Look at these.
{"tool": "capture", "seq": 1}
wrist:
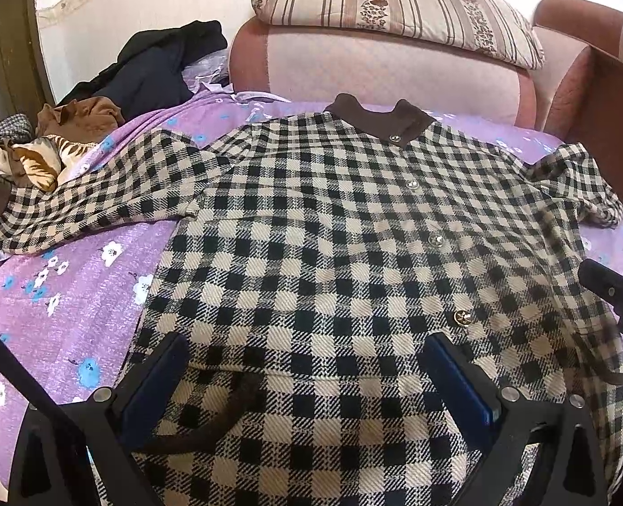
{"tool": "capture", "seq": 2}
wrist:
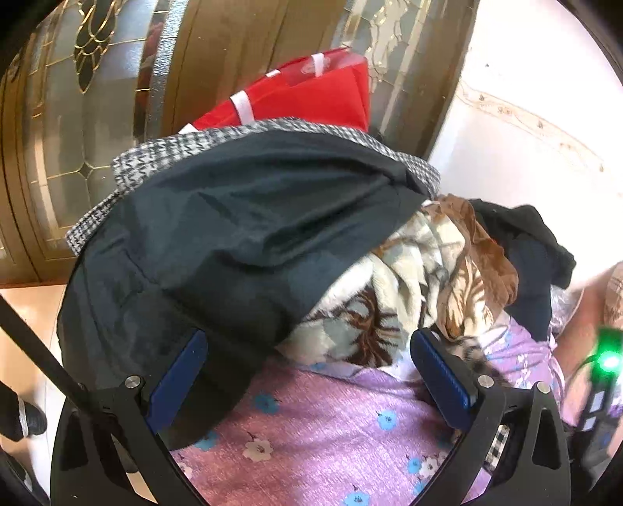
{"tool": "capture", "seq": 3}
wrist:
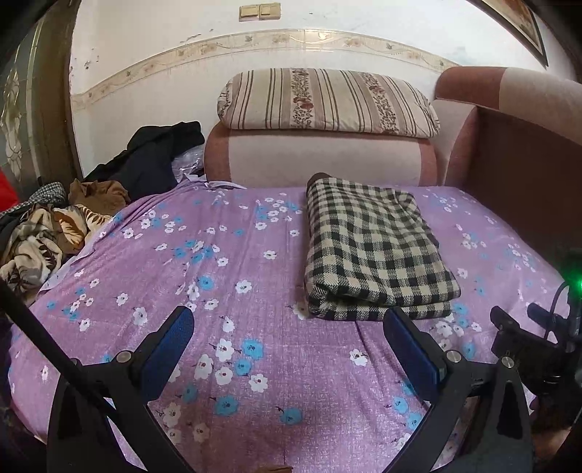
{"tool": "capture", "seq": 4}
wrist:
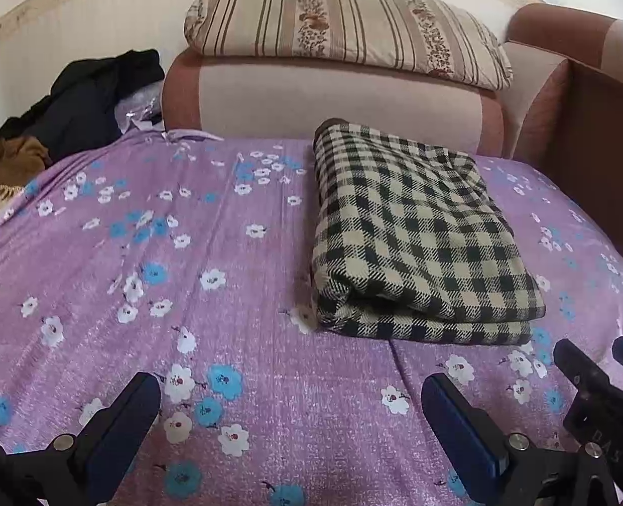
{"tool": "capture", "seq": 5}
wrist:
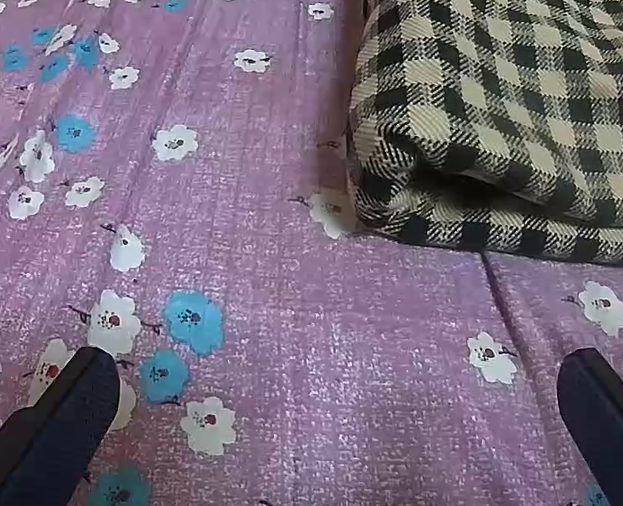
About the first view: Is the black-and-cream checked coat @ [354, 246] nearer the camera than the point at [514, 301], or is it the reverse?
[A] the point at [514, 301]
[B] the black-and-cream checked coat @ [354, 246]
A
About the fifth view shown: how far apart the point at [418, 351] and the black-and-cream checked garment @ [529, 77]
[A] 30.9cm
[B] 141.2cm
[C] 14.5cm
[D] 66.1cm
C
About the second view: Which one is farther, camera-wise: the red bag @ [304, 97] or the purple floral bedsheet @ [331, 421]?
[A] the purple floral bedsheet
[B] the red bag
B
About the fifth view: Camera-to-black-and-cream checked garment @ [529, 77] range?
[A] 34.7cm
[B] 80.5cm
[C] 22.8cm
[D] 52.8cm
C
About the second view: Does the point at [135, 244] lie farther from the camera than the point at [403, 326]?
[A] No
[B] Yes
A
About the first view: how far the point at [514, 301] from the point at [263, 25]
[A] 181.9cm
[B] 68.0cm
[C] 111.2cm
B
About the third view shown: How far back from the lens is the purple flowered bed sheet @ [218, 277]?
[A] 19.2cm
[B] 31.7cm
B
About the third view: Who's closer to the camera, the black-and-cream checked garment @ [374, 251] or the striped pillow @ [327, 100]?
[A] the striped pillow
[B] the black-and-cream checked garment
B
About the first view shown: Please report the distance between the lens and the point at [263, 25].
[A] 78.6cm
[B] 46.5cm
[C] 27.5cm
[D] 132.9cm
B
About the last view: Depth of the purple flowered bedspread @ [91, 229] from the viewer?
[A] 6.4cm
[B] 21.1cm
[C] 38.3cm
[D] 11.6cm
B
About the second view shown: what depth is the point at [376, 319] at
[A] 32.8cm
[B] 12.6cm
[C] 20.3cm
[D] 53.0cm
C
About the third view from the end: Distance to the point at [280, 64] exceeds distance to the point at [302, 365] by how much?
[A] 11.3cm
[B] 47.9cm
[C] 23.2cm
B
